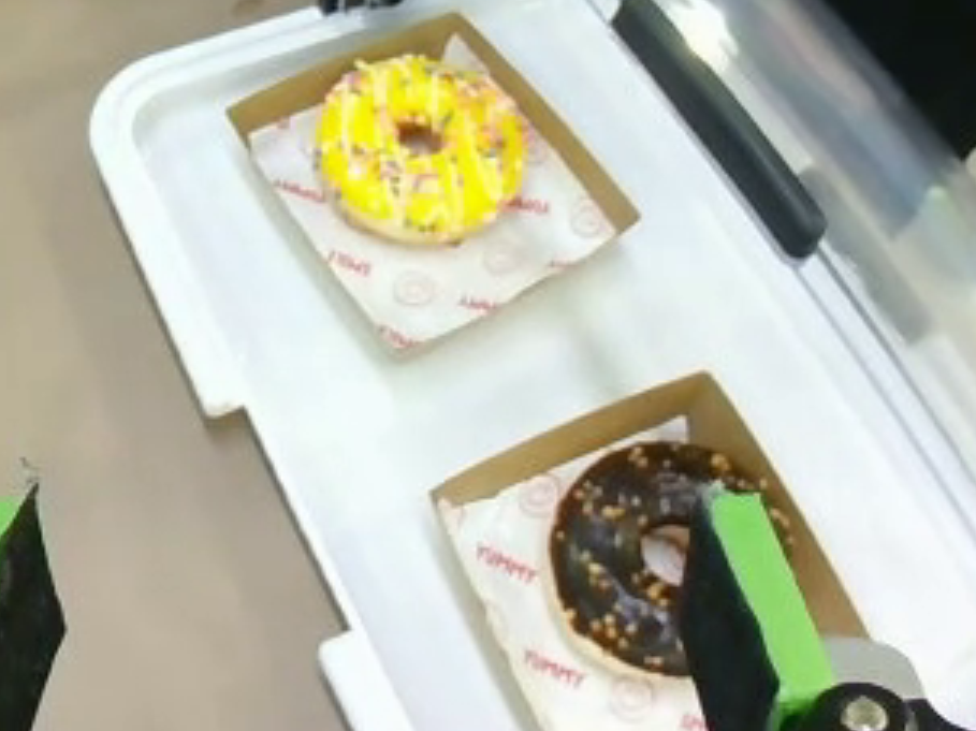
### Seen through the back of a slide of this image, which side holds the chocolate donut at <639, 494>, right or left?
left

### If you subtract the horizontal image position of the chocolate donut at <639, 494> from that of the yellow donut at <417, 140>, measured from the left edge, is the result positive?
no

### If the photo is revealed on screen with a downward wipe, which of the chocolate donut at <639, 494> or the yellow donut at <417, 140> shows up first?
the yellow donut

